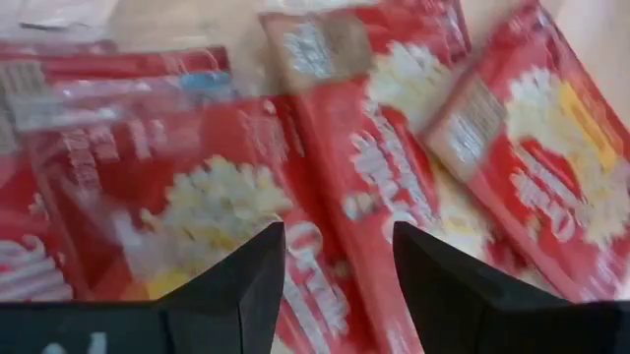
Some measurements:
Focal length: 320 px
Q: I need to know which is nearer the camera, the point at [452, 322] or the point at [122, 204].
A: the point at [452, 322]
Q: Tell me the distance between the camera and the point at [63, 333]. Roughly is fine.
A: approx. 3 centimeters
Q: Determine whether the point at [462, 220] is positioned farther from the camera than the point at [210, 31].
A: yes
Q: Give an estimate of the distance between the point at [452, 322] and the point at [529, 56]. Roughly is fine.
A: approx. 15 centimeters
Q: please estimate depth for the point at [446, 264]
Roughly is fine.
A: approx. 7 centimeters
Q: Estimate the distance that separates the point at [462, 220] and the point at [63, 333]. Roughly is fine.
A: approx. 15 centimeters
